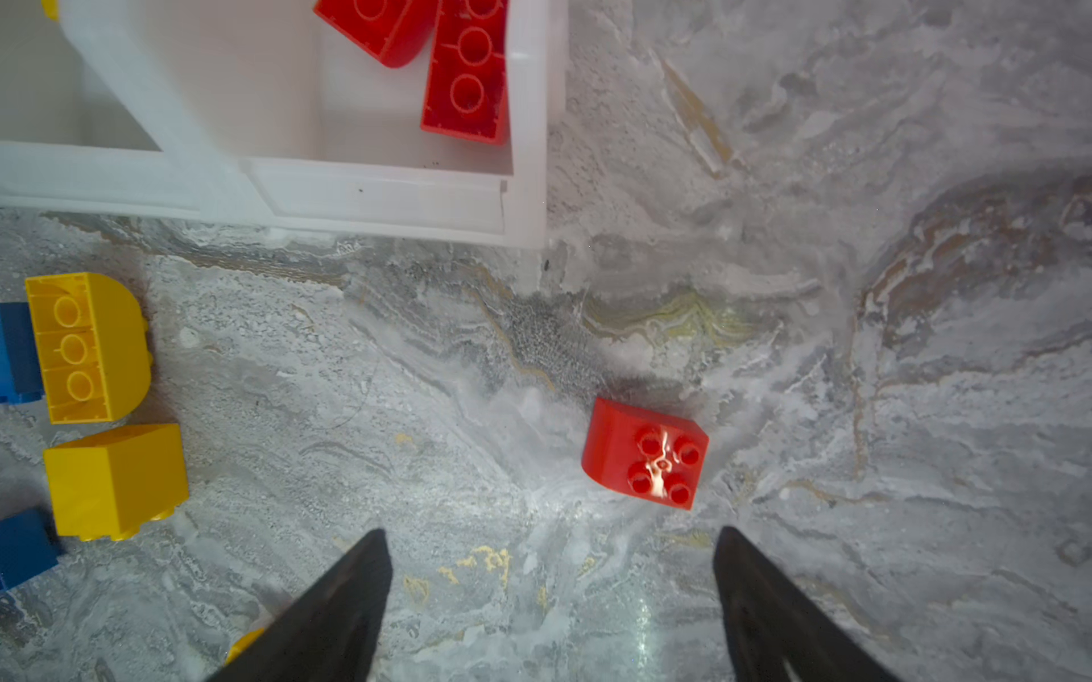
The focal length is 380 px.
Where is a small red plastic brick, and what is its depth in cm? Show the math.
Position in the image: (646, 448)
Edge pixels: (587, 439), (701, 469)
Apparent size = √((701 - 587)² + (469 - 439)²) = 118 px
Actual size ≈ 4.9 cm
Distance from the camera = focal length · actual size / apparent size = 380 · 4.9 / 118 = 15.8 cm
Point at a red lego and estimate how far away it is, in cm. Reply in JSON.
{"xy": [464, 112], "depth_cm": 14.7}
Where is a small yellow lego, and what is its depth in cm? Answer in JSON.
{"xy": [115, 474], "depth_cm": 17.1}
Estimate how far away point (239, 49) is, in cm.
12.8
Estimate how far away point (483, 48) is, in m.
0.151
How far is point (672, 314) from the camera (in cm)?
17.5
